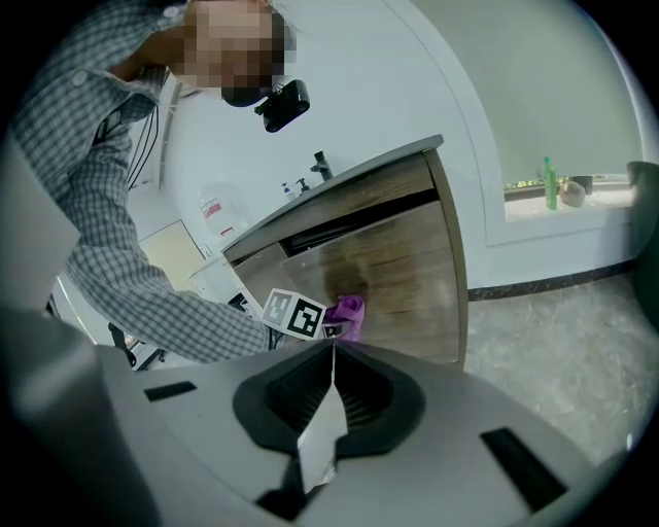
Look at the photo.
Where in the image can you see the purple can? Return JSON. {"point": null}
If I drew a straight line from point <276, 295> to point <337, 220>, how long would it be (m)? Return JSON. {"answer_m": 0.190}
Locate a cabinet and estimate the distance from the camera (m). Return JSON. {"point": [396, 262], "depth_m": 0.271}
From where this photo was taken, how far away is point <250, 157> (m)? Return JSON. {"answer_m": 0.836}
